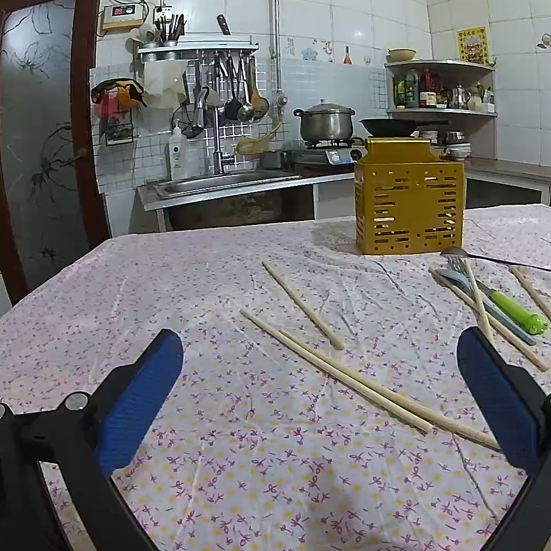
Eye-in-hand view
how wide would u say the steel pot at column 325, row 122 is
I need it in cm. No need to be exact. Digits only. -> 23
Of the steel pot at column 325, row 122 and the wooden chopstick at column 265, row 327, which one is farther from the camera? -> steel pot
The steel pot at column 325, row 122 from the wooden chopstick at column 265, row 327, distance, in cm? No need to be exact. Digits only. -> 130
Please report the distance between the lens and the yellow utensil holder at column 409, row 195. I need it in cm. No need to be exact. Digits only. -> 45
